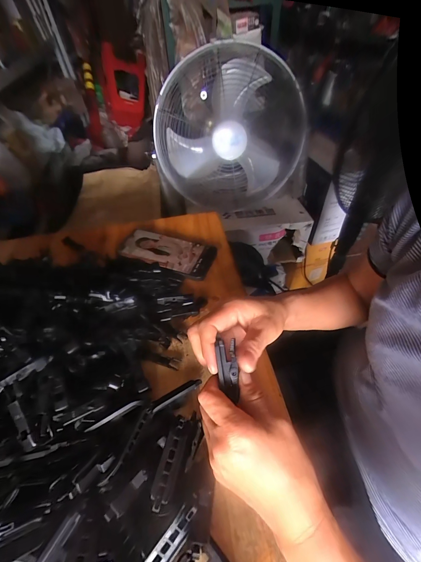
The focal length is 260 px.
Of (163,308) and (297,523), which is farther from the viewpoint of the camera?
(163,308)

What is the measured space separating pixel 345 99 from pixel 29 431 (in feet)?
5.60

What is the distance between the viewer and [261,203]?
922mm

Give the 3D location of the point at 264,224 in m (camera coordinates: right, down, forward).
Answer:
(0.180, -0.188, 0.878)

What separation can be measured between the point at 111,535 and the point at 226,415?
13.2 centimetres

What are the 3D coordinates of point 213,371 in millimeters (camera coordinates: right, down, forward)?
(3, 80, 232)

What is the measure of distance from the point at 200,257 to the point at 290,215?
568mm

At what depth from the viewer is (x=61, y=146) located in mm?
1885

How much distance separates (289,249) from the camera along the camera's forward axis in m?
0.97

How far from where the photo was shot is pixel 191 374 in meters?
0.32

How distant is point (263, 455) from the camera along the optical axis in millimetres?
189

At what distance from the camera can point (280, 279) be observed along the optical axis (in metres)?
1.27

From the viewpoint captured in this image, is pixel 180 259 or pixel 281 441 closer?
pixel 281 441

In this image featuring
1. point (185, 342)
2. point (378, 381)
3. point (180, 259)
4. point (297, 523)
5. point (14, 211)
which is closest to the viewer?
point (297, 523)

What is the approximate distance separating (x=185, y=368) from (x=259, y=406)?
13.0cm

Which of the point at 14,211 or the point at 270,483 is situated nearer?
the point at 270,483

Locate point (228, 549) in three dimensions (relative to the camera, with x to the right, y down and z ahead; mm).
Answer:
(15, 226, 221)

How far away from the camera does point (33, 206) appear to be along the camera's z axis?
1.14m

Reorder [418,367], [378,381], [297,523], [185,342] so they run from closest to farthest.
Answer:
[297,523] → [418,367] → [378,381] → [185,342]

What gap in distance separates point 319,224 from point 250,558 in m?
0.90

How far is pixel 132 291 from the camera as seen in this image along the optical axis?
0.37 m

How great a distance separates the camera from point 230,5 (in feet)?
1.87

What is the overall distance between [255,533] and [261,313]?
189 mm
